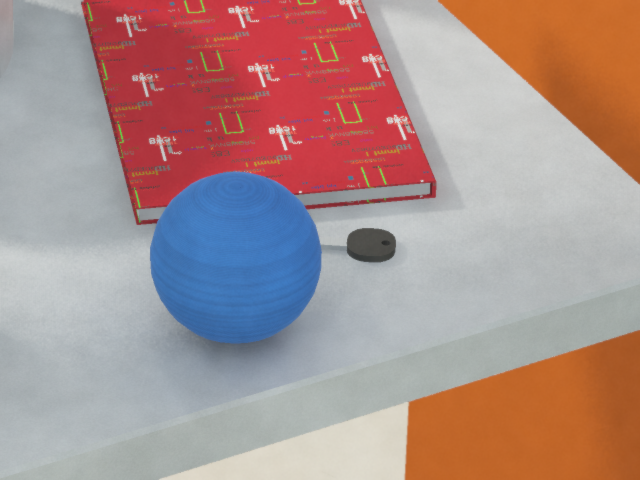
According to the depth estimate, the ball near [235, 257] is 1.15 m from the camera.
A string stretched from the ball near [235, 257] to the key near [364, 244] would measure 0.12 m.
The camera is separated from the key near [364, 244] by 1.25 m.
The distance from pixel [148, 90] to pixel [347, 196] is 0.12 m.
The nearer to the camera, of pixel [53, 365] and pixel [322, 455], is pixel [53, 365].
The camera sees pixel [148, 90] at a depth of 1.35 m.
